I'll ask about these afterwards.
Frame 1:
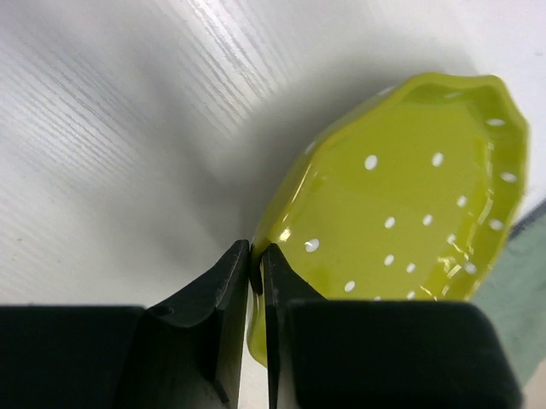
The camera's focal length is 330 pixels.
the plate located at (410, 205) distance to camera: 20.1 cm
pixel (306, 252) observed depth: 18.8 cm
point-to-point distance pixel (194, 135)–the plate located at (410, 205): 13.2 cm
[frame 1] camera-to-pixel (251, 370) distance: 24.3 cm
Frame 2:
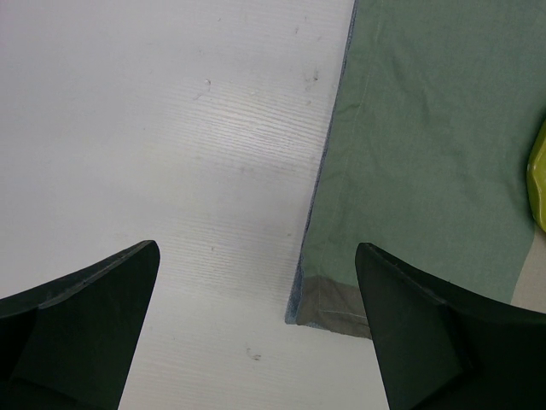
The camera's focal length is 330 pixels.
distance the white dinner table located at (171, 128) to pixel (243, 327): 20.2 cm
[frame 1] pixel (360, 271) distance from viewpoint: 21.1 cm
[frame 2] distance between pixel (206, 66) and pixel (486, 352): 29.7 cm
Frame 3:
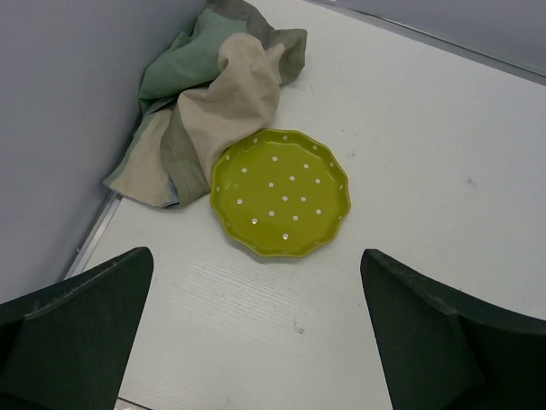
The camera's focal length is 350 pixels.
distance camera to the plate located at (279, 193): 49.8 cm
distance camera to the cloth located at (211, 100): 47.2 cm
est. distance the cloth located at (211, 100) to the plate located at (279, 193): 15.6 cm
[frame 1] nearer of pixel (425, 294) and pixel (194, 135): pixel (194, 135)
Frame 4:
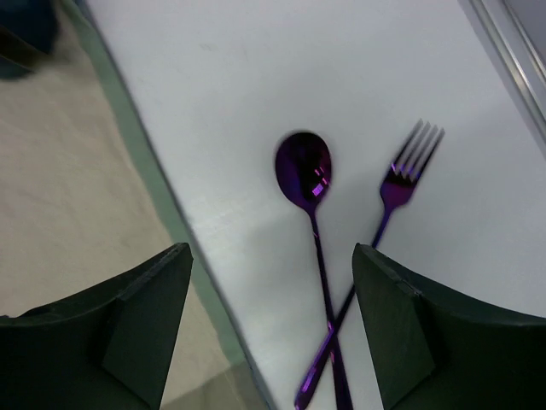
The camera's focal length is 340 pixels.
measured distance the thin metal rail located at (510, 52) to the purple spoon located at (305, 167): 17.9 cm
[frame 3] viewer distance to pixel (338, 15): 65.1 cm
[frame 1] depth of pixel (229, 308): 9.0 cm
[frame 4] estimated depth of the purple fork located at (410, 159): 23.8 cm
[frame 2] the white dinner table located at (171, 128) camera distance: 30.3 cm
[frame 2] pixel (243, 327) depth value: 32.9 cm
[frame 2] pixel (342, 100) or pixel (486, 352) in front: pixel (486, 352)
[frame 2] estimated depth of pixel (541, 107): 29.5 cm
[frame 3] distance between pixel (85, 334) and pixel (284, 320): 37.0 cm
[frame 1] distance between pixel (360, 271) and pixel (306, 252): 4.6 cm
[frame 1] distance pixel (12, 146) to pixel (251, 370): 20.2 cm
